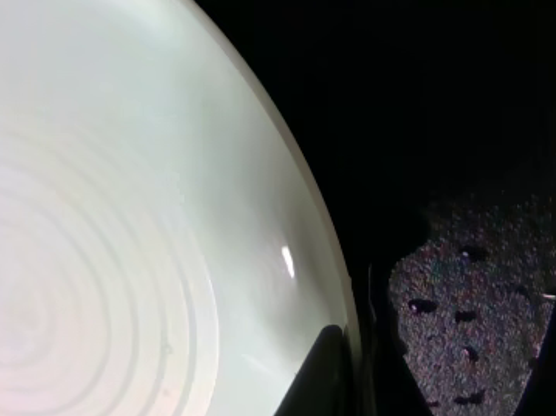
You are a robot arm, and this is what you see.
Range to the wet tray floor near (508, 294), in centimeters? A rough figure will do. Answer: 12cm
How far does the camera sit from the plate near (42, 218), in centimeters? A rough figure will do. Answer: 12cm
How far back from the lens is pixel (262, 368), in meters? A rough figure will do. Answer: 0.12m
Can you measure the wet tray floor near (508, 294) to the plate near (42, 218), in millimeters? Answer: 112mm
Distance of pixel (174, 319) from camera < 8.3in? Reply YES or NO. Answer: YES
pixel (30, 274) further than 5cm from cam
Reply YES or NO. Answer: YES
